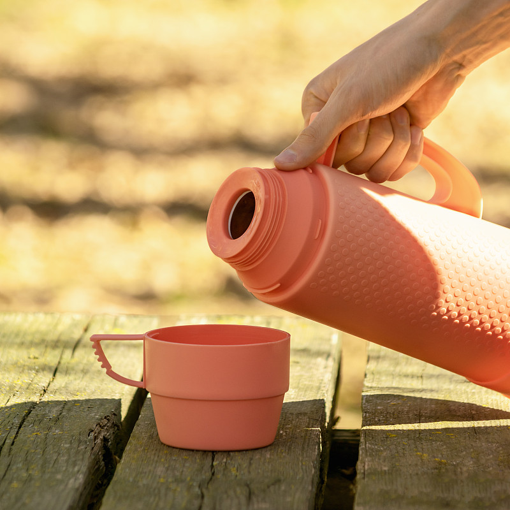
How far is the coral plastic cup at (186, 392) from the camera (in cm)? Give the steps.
Edges: (95, 354), (289, 354)
Actual size ≈ 12.4 cm
Size in the image = 289 - 95 = 194 px
Focal length ≈ 3010 px
Depth = focal length · actual size / size in the image = 3010 · 12.4 / 194 = 192.4 cm
